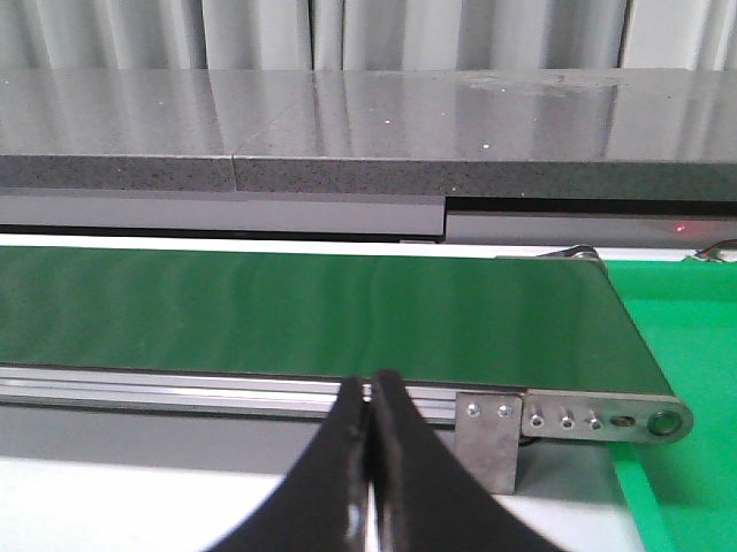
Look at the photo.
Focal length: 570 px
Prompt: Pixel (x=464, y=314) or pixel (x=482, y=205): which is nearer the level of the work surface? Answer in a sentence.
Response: The one that's lower is pixel (x=482, y=205).

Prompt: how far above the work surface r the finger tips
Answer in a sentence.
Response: The tool tip's height over the work surface is 7 inches.

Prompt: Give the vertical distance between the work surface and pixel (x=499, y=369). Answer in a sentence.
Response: Measured up from the work surface, pixel (x=499, y=369) is at 3 inches.

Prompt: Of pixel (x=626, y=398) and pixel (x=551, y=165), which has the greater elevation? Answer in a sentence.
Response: Of pixel (x=626, y=398) and pixel (x=551, y=165), pixel (x=551, y=165) is higher.

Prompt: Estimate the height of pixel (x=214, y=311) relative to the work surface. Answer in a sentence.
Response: Relative to the work surface, the height of pixel (x=214, y=311) is 3 inches.

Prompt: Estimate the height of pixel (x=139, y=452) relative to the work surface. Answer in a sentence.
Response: Relative to the work surface, the height of pixel (x=139, y=452) is 0 inches.

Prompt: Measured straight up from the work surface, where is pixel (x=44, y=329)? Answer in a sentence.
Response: Relative to the work surface, the height of pixel (x=44, y=329) is 3 inches.

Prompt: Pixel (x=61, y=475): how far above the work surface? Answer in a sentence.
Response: Measured up from the work surface, pixel (x=61, y=475) is at 0 inches.

